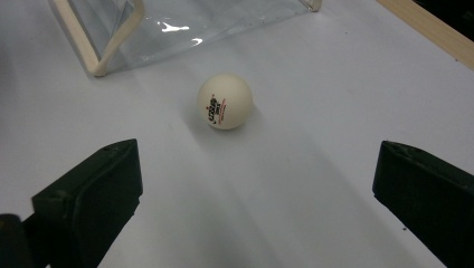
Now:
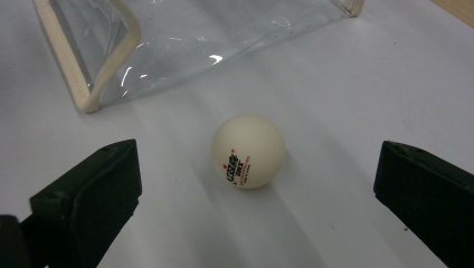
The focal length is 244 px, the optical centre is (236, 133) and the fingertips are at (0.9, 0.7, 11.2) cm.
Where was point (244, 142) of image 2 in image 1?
[221, 89]
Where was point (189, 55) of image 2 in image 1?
[180, 35]
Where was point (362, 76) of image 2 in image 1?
[319, 57]
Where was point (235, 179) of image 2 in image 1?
[215, 117]
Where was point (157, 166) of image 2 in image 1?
[154, 116]
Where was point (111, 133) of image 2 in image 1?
[116, 93]
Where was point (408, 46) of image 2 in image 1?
[356, 36]
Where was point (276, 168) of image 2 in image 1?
[246, 113]
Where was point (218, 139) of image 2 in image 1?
[202, 91]
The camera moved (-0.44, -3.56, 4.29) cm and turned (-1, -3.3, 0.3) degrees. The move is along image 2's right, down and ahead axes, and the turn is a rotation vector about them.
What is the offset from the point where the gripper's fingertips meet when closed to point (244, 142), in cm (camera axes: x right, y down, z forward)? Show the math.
Same point in image 1: (221, 89)
Lens distortion: small
With the camera's turn undone = (221, 89) rotated by (1, 3.3, -0.3) degrees = (235, 85)
Disparity in y = 85 - 142 = -57 px
Pixels from centre = 85 - 133 = -48 px
Depth = (focal length * move down - pixels from centre * move ahead) / disparity = (244 * (-3.56) - (-48) * 4.29) / (-57) = (-868.64 - (-205.92)) / (-57) = -662.72 / (-57) = 11.6 cm
Right of the camera = (x - centre x) * depth / focal length = (244 - 236) * 11.6 / 244 = 0.4 cm
Down from the camera = (y - centre y) * depth / focal length = (142 - 133) * 11.6 / 244 = 0.4 cm
From the fingertips = (right, down, depth) - fingertips = (0.4, 0.4, 11.6) - (0.9, 0.7, 11.2) = (-0.5, -0.3, 0.4) cm
Would closing now pinch that exact spot? yes
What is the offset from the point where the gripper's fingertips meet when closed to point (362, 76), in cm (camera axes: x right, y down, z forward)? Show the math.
Same point in image 1: (319, 57)
Lens distortion: small
With the camera's turn undone = (319, 57) rotated by (1, 3.3, -0.3) degrees = (335, 50)
Disparity in x = 335 - 362 = -27 px
Pixels from centre = 335 - 236 = 99 px
Depth = (focal length * move right - pixels from centre * move ahead) / disparity = (244 * (-0.44) - 99 * 4.29) / (-27) = (-107.36 - 424.71) / (-27) = -532.07 / (-27) = 19.7 cm
Right of the camera ~ 10.3 cm
Down from the camera ~ -4.7 cm
From the fingertips = (right, down, depth) - fingertips = (10.3, -4.7, 19.7) - (0.9, 0.7, 11.2) = (9.4, -5.4, 8.5) cm
Would closing now pinch that exact spot? no
